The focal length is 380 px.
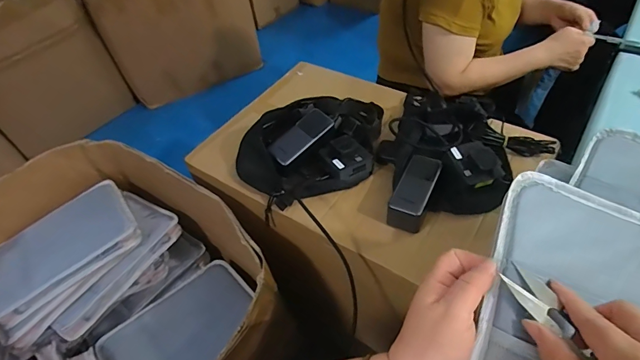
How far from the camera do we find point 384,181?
2.233 ft

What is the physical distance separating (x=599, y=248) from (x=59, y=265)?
0.860 m

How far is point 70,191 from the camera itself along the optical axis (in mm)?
878

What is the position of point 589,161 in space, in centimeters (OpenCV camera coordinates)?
(31.4, -2.1, 44.5)

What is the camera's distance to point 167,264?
0.864m

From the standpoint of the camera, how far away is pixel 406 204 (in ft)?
1.973

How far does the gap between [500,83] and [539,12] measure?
262 mm

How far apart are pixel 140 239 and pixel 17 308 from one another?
0.235m

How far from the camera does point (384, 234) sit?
0.612m

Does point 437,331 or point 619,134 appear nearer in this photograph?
point 437,331

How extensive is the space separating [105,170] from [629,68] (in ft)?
3.722

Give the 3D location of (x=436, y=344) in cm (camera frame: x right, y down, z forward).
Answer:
(8.4, 11.8, 27.4)

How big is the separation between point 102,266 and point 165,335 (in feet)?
0.613

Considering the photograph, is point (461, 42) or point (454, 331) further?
point (461, 42)

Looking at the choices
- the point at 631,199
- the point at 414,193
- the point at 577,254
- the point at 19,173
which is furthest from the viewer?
the point at 19,173

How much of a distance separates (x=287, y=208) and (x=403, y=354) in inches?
15.20

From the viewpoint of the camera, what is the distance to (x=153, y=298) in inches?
32.09

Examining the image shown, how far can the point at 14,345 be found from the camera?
69.2cm

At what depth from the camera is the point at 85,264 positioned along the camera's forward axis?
74.6cm

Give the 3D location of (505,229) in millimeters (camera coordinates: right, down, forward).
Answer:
(151, 40, 311)

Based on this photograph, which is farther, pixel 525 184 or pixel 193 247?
pixel 193 247

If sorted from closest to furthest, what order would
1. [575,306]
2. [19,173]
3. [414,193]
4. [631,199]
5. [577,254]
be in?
[575,306] → [577,254] → [631,199] → [414,193] → [19,173]

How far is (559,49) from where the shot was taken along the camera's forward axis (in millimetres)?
795
